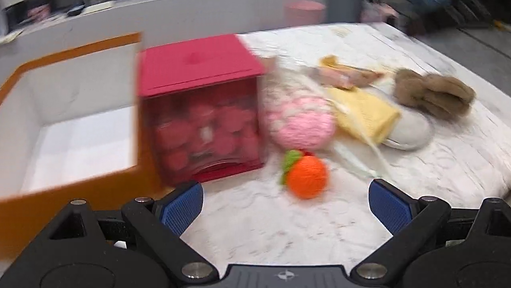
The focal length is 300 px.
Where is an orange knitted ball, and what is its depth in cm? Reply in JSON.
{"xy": [306, 176], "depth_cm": 28.5}
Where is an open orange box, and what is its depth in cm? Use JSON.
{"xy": [45, 125], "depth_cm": 36.9}
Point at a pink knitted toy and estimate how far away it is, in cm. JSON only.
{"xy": [299, 117], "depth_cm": 33.4}
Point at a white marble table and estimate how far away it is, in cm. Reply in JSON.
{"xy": [444, 149], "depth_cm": 35.6}
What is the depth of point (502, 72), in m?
1.676
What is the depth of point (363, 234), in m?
0.261
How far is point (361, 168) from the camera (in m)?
0.315
